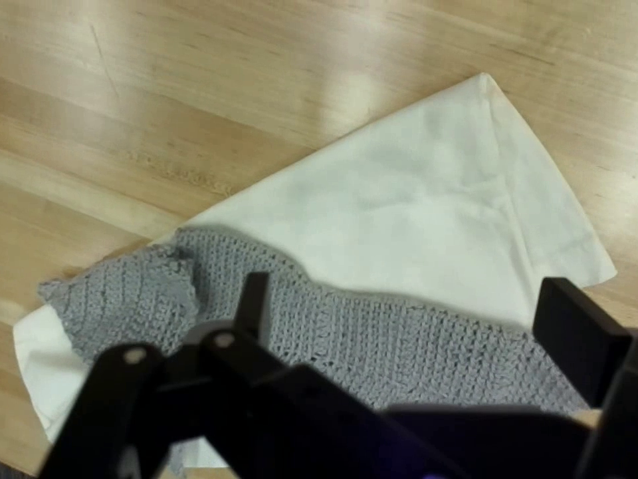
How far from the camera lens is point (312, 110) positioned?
303 millimetres

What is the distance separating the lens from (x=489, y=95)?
271 mm

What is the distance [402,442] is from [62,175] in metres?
0.357

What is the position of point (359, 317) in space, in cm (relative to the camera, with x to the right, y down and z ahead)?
(2.7, 5.2, 32.6)

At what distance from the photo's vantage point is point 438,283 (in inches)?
12.44

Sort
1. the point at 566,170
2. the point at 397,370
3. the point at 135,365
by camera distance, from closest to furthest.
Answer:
the point at 135,365 < the point at 566,170 < the point at 397,370

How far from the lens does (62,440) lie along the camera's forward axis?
8.2 cm

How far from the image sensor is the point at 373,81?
290 millimetres

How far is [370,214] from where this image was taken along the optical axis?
31.4cm

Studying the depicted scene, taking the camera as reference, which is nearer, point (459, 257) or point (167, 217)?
point (459, 257)

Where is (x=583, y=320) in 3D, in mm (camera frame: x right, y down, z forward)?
(73, 22, 134)

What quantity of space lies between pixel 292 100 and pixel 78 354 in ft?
0.772

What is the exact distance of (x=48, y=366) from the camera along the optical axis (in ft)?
1.239

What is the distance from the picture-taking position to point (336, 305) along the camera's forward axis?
332 mm

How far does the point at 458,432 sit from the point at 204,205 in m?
0.281

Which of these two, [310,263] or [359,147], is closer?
[359,147]

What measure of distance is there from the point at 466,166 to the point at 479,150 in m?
0.012

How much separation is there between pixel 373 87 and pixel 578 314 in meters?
0.195

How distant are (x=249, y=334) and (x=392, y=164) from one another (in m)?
0.197

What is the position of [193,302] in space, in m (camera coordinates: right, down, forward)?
(-0.084, 0.042, 0.325)

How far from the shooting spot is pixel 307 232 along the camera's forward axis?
32.7 cm

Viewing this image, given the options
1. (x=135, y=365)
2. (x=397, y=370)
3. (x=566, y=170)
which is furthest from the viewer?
(x=397, y=370)

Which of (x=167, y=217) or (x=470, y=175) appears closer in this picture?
(x=470, y=175)
